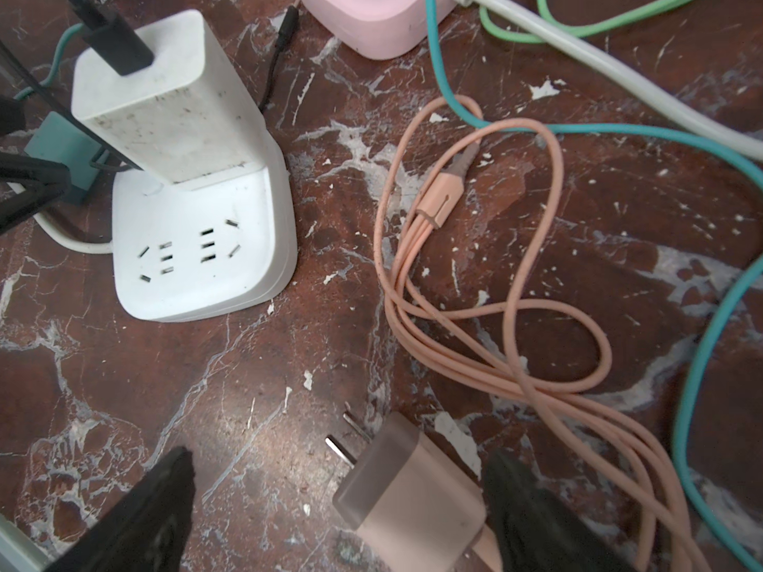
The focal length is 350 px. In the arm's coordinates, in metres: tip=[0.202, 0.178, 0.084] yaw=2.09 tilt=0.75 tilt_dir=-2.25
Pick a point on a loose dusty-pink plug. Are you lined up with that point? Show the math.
Loose dusty-pink plug: pixel (410, 493)
Spot straight below the gripper: (382, 413)
Offset right in the picture ~ 0.015 m
Offset up in the picture ~ -0.022 m
Picture right, in the arm's axes = (cos(yaw), sin(yaw)) = (cos(2.09), sin(2.09)) = (-0.496, 0.868)
Picture up, in the arm's axes = (-sin(yaw), cos(yaw)) = (-0.868, -0.496)
Move = offset right * picture right + offset up * picture up = 0.015 * (-0.496, 0.868) + (-0.022) * (-0.868, -0.496) = (0.012, 0.024) m
Goal = tip + move = (0.202, 0.178) + (0.012, 0.024) = (0.214, 0.202) m
Length of the move = sqrt(0.012**2 + 0.024**2) = 0.027 m
Lined up (within 0.02 m)? 0.027 >= 0.02, so no
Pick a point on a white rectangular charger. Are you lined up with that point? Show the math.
White rectangular charger: pixel (167, 106)
Spot straight below the gripper: (382, 413)
Offset right in the picture ~ -0.057 m
Offset up in the picture ~ 0.108 m
Picture right, in the arm's axes = (cos(yaw), sin(yaw)) = (cos(2.09), sin(2.09)) = (-0.496, 0.868)
Picture up, in the arm's axes = (-sin(yaw), cos(yaw)) = (-0.868, -0.496)
Move = offset right * picture right + offset up * picture up = -0.057 * (-0.496, 0.868) + 0.108 * (-0.868, -0.496) = (-0.065, -0.103) m
Goal = tip + move = (0.202, 0.178) + (-0.065, -0.103) = (0.137, 0.075) m
Length of the move = sqrt((-0.065)**2 + (-0.103)**2) = 0.122 m
Lined up (within 0.02 m)? 0.122 >= 0.02, so no
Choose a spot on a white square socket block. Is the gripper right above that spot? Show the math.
White square socket block: pixel (199, 262)
Spot straight below the gripper: (382, 413)
Offset right in the picture ~ -0.081 m
Offset up in the picture ~ 0.067 m
Picture right, in the arm's axes = (cos(yaw), sin(yaw)) = (cos(2.09), sin(2.09)) = (-0.496, 0.868)
Picture up, in the arm's axes = (-sin(yaw), cos(yaw)) = (-0.868, -0.496)
Move = offset right * picture right + offset up * picture up = -0.081 * (-0.496, 0.868) + 0.067 * (-0.868, -0.496) = (-0.018, -0.104) m
Goal = tip + move = (0.202, 0.178) + (-0.018, -0.104) = (0.184, 0.074) m
Length of the move = sqrt((-0.018)**2 + (-0.104)**2) = 0.106 m
Lined up (within 0.02 m)? 0.106 >= 0.02, so no
